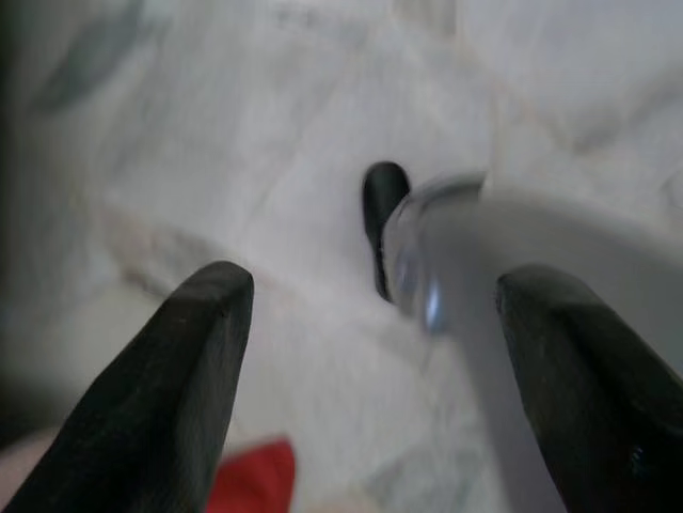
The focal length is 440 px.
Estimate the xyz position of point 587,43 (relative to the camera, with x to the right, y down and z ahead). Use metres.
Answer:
(0.332, -0.292, 0.584)

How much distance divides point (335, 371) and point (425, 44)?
478 mm

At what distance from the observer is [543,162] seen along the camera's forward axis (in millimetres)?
602

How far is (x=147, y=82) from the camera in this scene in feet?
1.943

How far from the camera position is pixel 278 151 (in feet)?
1.978

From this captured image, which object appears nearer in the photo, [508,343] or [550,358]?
[550,358]

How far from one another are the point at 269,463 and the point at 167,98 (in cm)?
54.3

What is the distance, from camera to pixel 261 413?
0.651 meters

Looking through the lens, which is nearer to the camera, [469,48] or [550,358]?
[550,358]

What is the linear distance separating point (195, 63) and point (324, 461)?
60.7 centimetres

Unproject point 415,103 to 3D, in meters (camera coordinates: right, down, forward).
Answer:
(0.098, -0.211, 0.592)

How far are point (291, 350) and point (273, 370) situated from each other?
0.041m

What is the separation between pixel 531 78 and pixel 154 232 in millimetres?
569

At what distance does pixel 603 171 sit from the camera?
0.605 meters

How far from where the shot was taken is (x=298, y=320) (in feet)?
2.076

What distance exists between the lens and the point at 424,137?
23.55 inches

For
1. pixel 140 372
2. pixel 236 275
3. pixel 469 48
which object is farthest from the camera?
pixel 469 48

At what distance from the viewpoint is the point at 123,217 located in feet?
2.020

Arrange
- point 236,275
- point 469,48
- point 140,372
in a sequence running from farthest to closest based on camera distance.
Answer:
point 469,48 > point 236,275 > point 140,372

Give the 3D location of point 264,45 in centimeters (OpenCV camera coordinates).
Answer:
(-10.8, -28.8, 58.6)

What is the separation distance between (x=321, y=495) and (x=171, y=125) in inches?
23.37

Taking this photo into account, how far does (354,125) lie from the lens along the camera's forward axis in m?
0.598
